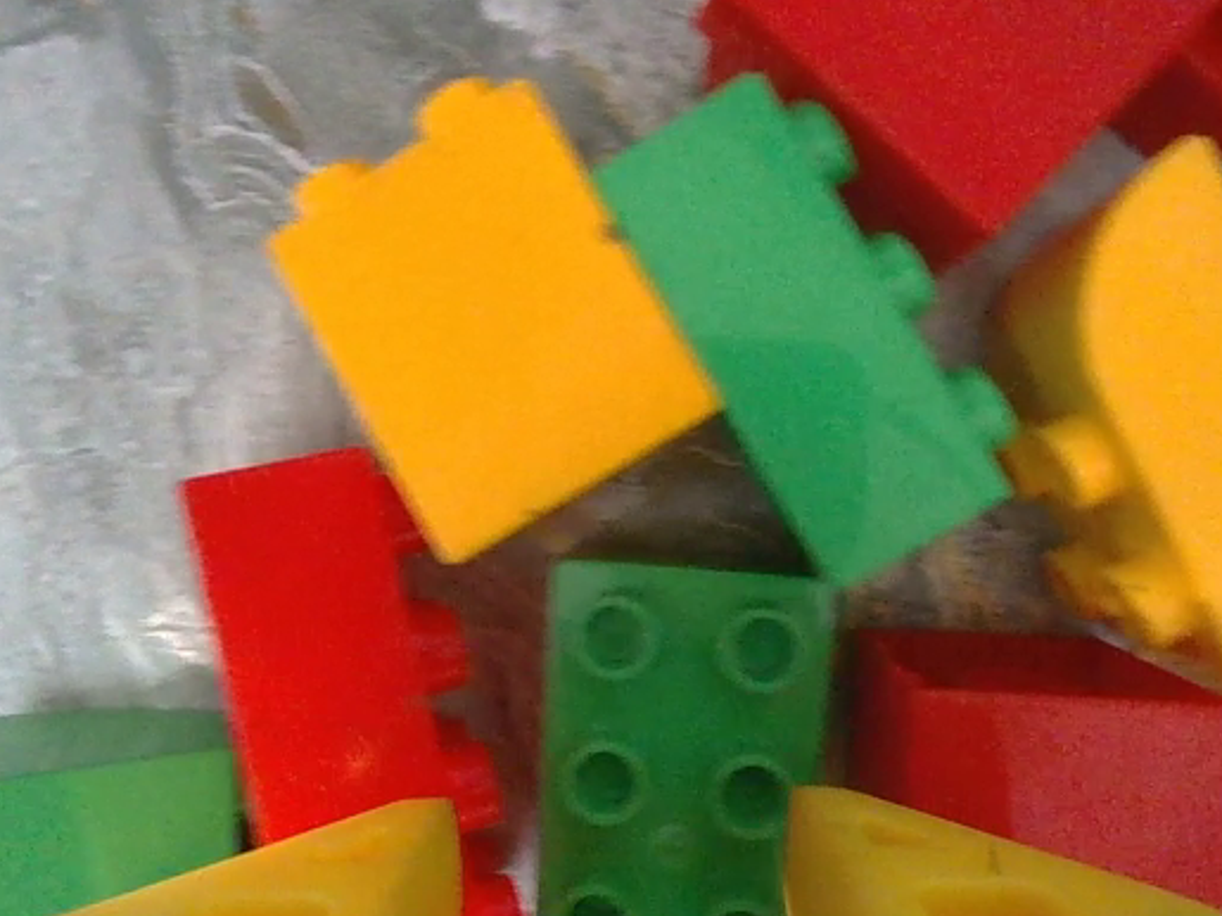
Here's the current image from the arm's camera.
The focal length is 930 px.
**Question:** How long is the green brick at (867, 444) in reality?
**Answer:** Approx. 4.8 centimetres

**Question:** Does the width of the green brick at (867, 444) exceed 1 centimetre? Return a boolean.
**Answer:** True

**Question:** Estimate the distance from the camera to the green brick at (867, 444).
**Answer:** Approx. 8.9 centimetres

